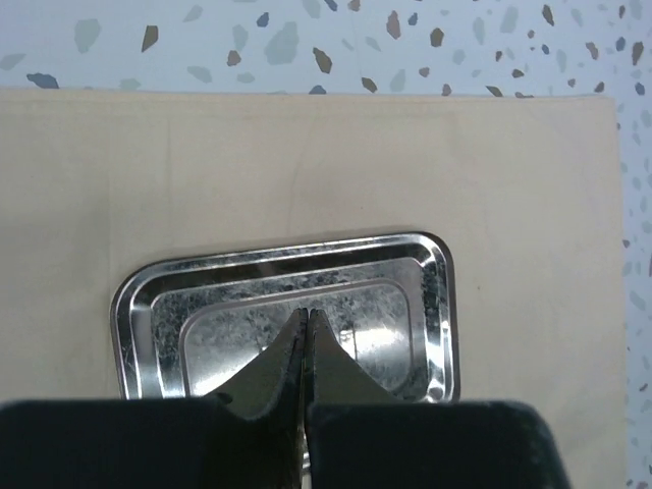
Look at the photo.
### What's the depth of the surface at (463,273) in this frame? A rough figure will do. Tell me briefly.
The depth is 13 inches.

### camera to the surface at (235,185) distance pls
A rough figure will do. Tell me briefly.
The camera is 10 inches from the surface at (235,185).

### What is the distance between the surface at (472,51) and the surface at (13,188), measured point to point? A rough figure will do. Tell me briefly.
Straight line: 13 inches.

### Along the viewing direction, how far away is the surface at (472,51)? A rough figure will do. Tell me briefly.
It's 13 inches away.

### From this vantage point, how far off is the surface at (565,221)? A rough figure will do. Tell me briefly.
Estimated at 15 inches.

